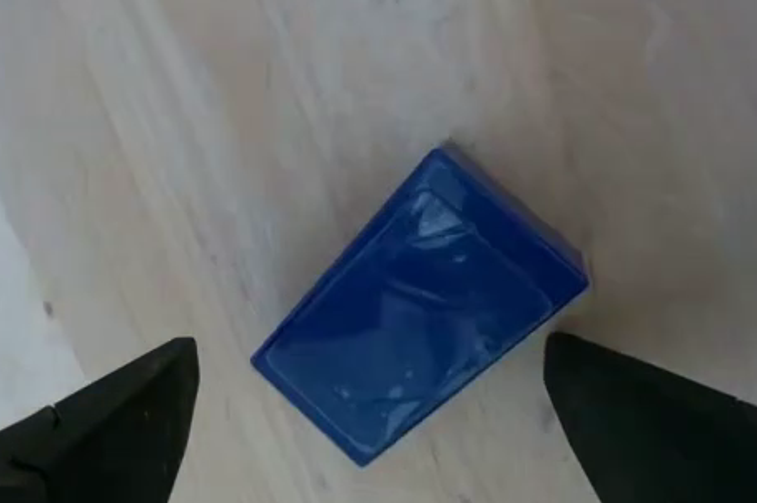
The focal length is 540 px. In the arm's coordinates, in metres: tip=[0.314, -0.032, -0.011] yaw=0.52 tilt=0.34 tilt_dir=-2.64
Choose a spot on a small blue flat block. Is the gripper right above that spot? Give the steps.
Small blue flat block: pixel (419, 303)
Going straight down, the gripper lands at: (370, 353)
Gap right in the picture: about 0.012 m
Gap up in the picture: about 0.019 m
Picture right, in the arm's axes = (cos(yaw), sin(yaw)) = (cos(0.52), sin(0.52)) = (0.868, 0.497)
Picture up, in the arm's axes = (-sin(yaw), cos(yaw)) = (-0.497, 0.868)
Move = gap right * picture right + gap up * picture up = 0.012 * (0.868, 0.497) + 0.019 * (-0.497, 0.868) = (0.001, 0.022) m
New position = tip + move = (0.314, -0.032) + (0.001, 0.022) = (0.315, -0.010) m
Distance to move = sqrt(0.001^2 + 0.022^2) = 0.022 m
Lined up (within 0.02 m)? 0.022 >= 0.02, so no
